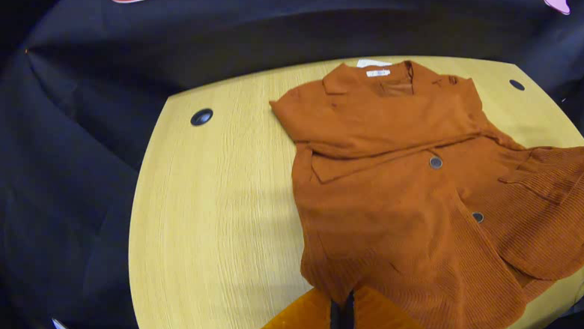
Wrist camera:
Which sits in front relative to the camera, the spot at pixel (243, 171) or the spot at pixel (151, 156)?
the spot at pixel (243, 171)
Which sits in front relative to the camera, the spot at pixel (400, 82) or the spot at pixel (176, 216)?
the spot at pixel (176, 216)
Which sits in front relative to the camera, the spot at pixel (164, 186) or the spot at pixel (221, 232)?
the spot at pixel (221, 232)
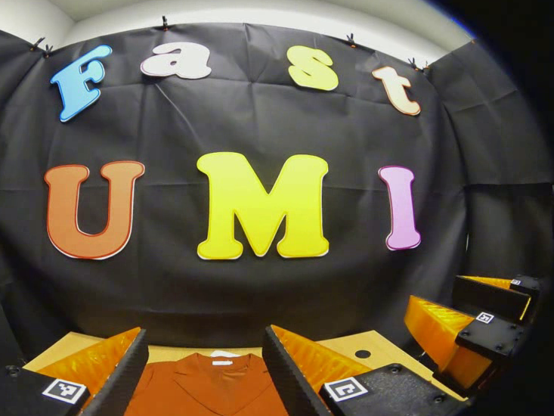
Which sits in front relative to the camera, the spot at pixel (350, 84) or the spot at pixel (27, 223)?
the spot at pixel (27, 223)
